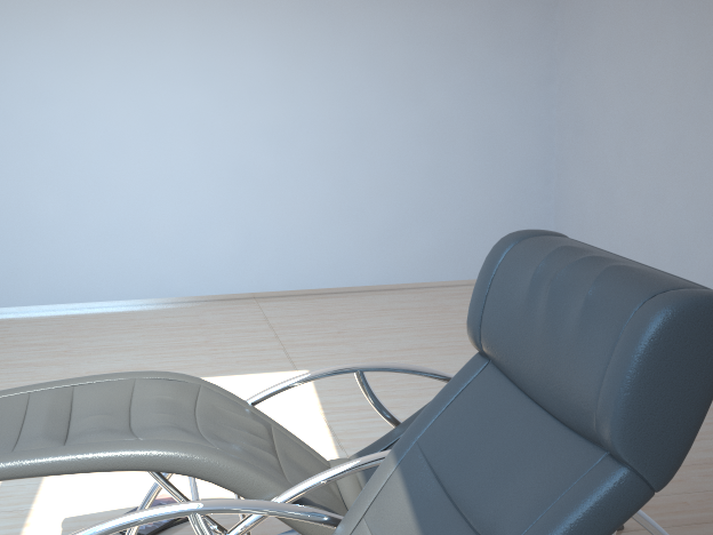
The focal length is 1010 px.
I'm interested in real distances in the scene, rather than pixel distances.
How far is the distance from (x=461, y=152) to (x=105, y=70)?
8.58 ft

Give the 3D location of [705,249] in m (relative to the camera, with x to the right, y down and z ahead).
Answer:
(1.96, -0.10, 5.76)

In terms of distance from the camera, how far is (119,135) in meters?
6.95

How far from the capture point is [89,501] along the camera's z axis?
387cm

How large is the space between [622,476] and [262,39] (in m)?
5.86

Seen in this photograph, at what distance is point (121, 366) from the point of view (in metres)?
5.67

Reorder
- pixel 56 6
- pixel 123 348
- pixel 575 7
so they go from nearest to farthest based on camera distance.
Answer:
pixel 123 348 < pixel 56 6 < pixel 575 7

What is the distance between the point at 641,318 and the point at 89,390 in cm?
183

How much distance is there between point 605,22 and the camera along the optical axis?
6785mm

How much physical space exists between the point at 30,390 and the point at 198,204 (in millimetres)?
4288

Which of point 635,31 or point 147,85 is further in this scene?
point 147,85

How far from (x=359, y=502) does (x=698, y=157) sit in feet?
13.8

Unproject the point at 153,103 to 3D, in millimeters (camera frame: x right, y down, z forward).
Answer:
(-1403, -1134, 6965)

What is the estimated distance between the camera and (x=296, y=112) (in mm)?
7197

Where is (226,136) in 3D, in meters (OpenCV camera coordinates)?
(-0.91, -0.92, 7.12)

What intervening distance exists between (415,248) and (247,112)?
1.60 metres

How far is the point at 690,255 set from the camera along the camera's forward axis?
19.4ft

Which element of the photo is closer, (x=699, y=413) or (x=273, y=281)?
(x=699, y=413)

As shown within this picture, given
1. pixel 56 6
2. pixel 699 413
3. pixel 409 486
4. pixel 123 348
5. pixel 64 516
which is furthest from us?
pixel 56 6

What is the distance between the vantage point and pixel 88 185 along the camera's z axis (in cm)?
697

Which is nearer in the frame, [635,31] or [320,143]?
[635,31]

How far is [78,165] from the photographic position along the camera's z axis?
693 cm

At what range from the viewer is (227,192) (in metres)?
7.19
